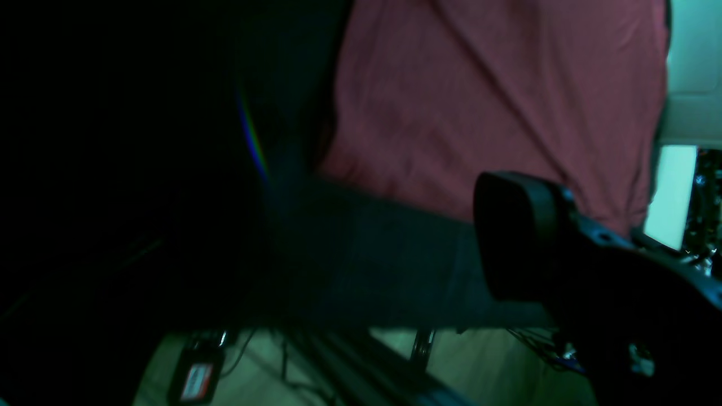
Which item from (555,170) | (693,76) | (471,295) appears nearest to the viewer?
(471,295)

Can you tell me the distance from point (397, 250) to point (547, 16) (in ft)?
0.775

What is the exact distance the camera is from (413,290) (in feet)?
0.622

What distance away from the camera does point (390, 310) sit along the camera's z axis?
7.09 inches

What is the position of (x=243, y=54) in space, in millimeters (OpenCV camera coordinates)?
(-46, -56, 114)

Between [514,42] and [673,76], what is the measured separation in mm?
698

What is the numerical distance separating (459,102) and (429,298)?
12.7cm

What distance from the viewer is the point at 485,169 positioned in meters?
0.222

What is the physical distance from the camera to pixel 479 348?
185.2 centimetres

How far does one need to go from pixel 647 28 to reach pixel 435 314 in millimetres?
567

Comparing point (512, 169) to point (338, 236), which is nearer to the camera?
point (338, 236)

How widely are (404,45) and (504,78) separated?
0.336ft

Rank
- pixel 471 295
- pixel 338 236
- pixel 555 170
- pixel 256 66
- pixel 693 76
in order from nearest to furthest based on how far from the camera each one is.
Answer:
pixel 256 66 → pixel 338 236 → pixel 471 295 → pixel 555 170 → pixel 693 76

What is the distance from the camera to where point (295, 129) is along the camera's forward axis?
0.129 metres

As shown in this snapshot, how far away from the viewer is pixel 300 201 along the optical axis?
13.5 cm

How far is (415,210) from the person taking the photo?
18.1 cm

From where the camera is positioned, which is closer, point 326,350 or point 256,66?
point 256,66

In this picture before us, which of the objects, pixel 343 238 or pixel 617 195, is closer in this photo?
pixel 343 238

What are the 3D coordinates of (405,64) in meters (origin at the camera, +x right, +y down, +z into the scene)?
(0.021, -0.074, 0.162)

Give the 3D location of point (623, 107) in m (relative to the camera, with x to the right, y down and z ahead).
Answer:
(0.358, -0.136, 0.423)

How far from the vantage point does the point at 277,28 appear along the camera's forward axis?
0.392 ft

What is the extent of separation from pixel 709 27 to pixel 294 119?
0.926 metres

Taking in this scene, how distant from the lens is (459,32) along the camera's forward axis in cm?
18.5
